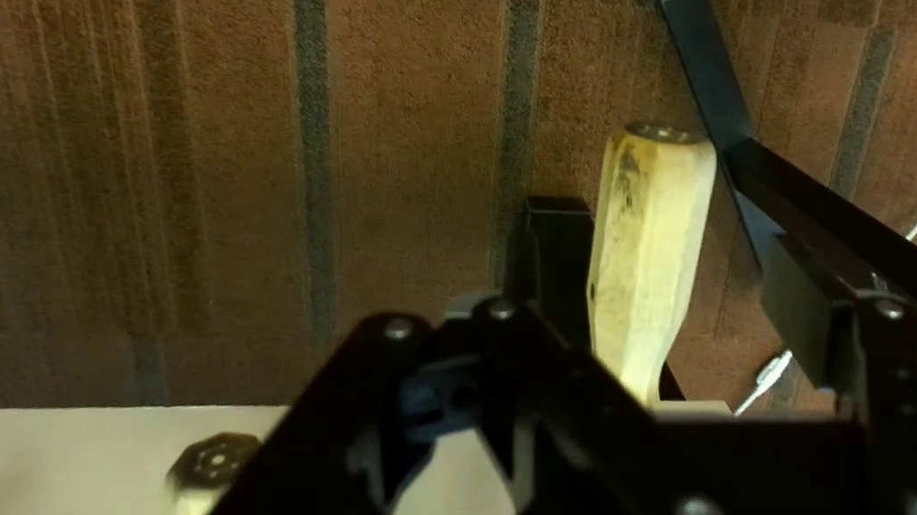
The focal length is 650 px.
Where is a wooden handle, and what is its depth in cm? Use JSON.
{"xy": [658, 164], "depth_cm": 20.0}
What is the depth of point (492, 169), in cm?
109.5
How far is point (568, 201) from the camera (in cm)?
112.2
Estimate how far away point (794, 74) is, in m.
1.099
